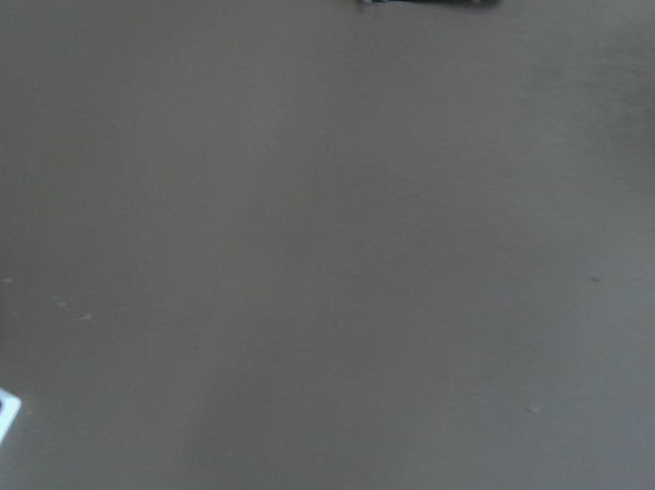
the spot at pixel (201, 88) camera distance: 41.6 centimetres
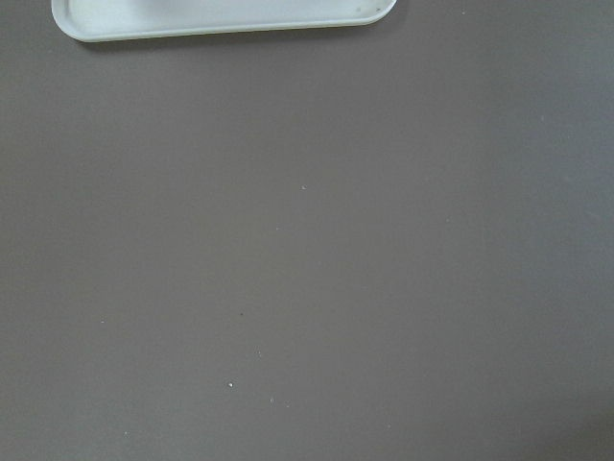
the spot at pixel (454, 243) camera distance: 37.7 centimetres
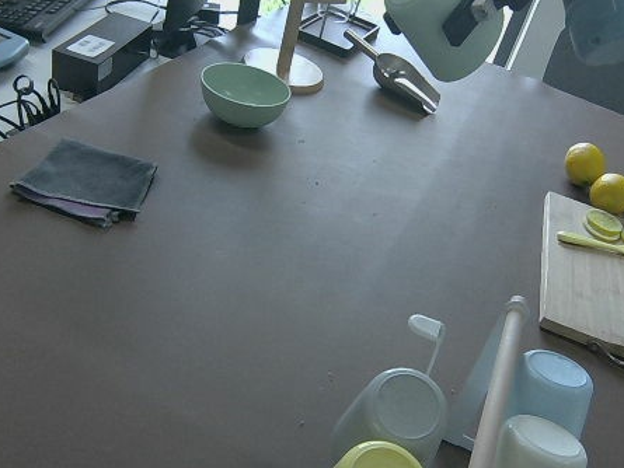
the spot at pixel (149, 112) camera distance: 101.8 centimetres
